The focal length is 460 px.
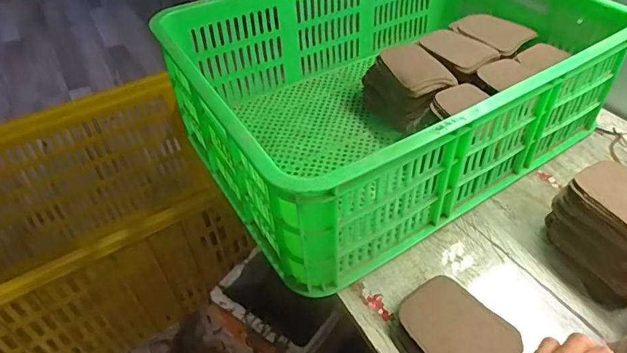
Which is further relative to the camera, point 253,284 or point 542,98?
point 253,284

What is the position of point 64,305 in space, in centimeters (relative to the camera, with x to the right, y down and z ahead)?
(-43.9, 22.6, 87.6)

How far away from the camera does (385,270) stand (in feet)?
1.88

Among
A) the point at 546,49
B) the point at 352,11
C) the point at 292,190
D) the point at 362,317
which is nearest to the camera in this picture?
the point at 292,190

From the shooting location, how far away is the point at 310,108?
0.82 metres

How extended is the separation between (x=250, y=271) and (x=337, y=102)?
1.530ft

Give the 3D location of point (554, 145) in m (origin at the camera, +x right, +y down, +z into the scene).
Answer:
(0.392, -0.051, 0.702)

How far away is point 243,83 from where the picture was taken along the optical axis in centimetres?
82.4

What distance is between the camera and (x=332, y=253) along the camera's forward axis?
506 millimetres

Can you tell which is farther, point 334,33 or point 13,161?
point 13,161

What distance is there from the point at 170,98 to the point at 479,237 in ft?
3.31

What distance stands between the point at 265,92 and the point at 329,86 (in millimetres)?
121

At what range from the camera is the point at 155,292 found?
3.291 feet

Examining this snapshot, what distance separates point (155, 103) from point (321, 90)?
65.9 cm

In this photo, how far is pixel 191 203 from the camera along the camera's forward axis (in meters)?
0.91

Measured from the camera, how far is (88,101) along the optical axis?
1.23 metres

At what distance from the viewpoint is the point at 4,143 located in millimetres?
1178

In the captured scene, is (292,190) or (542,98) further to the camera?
(542,98)

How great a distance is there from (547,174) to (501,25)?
12.06 inches

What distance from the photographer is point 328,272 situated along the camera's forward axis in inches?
21.12

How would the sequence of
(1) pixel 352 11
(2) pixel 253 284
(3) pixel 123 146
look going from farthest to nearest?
(3) pixel 123 146 > (2) pixel 253 284 > (1) pixel 352 11

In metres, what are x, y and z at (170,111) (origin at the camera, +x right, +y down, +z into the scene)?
(-0.402, -0.188, 1.343)

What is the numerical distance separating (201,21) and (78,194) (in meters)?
0.87
